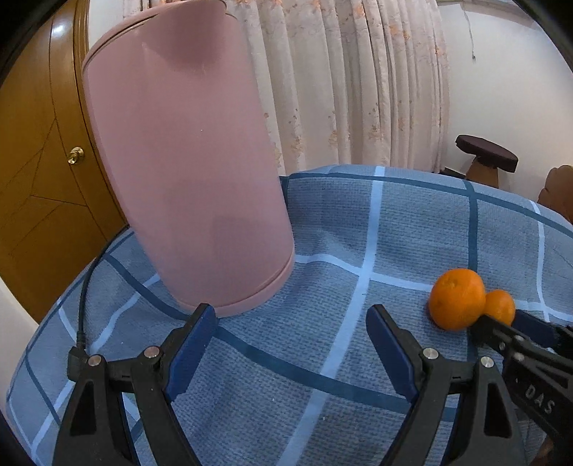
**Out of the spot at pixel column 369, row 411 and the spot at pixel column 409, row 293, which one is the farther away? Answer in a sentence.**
It's the spot at pixel column 409, row 293.

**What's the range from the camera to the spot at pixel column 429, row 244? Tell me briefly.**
Somewhere near 17.2 cm.

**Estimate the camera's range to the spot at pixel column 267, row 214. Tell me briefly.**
Around 15.9 cm.

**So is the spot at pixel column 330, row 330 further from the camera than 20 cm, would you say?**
no

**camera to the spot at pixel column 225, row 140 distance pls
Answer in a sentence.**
Its depth is about 11.5 cm.

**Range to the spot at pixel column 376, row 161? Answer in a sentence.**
It's roughly 116.3 cm from the lens.

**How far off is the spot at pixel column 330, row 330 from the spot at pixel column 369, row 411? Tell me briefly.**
6.5 cm or so.

